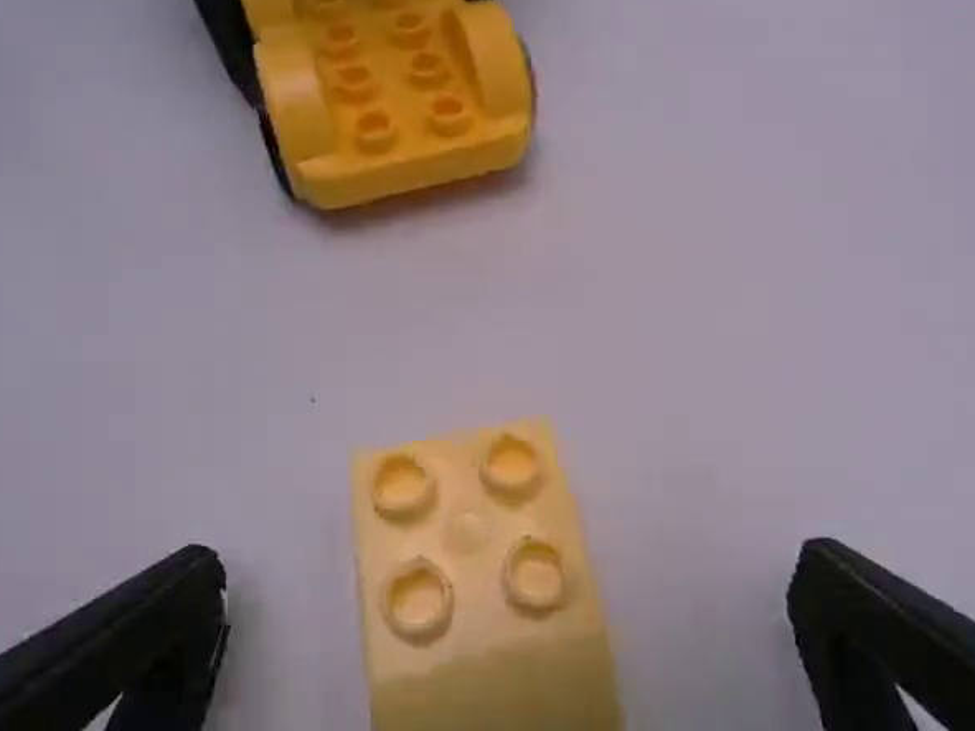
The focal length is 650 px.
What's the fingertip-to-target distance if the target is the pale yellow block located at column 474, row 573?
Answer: 7mm
